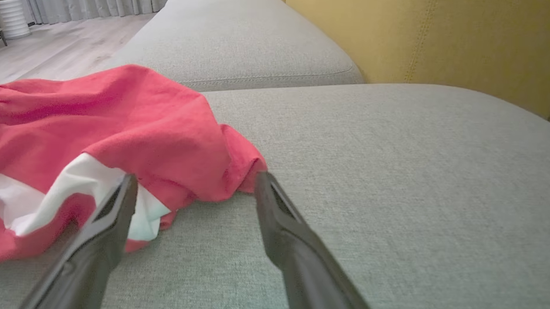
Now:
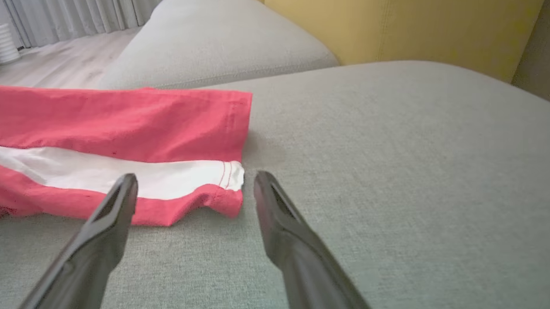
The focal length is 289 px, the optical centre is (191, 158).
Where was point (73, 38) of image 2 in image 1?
[85, 19]
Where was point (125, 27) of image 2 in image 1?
[139, 12]
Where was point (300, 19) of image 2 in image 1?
[323, 23]
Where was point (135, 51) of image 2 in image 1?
[142, 41]
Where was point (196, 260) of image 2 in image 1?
out of view
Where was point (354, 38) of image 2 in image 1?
[383, 52]
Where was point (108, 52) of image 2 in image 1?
[118, 37]
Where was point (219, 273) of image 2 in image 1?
out of view
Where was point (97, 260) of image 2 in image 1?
on the gripper
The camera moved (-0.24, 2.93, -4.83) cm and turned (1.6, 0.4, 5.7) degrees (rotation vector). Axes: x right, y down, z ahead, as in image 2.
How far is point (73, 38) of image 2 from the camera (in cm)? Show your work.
Same point in image 1: (85, 19)
Lens distortion: small
Corrected for the turn = (85, 19) rotated by (-1.6, -0.4, -5.7) degrees = (71, 40)
Parallax in x = 71 - 73 = -2 px, too small to triangulate
Estimated depth ≈ 359.4 cm
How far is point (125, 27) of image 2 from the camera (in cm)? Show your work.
Same point in image 1: (139, 12)
Lens distortion: small
Corrected for the turn = (139, 12) rotated by (-1.6, -0.4, -5.7) degrees = (124, 28)
Parallax in x = 124 - 125 = -1 px, too small to triangulate
Estimated depth ≈ 353.7 cm
